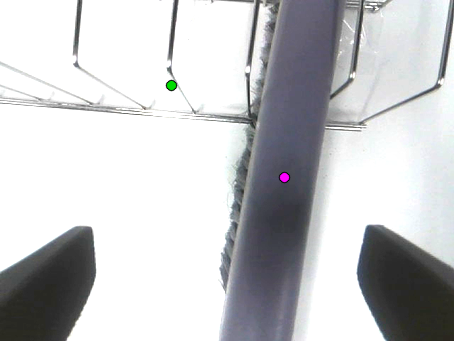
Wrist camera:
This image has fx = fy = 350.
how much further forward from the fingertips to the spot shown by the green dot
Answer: 15.6 centimetres
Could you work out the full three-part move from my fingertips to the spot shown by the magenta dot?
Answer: Right: 2.4 centimetres, then up: 1.2 centimetres, then forward: 3.3 centimetres
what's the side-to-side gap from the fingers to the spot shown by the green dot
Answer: Left: 3.7 centimetres
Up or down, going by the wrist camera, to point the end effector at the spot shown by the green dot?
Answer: Up
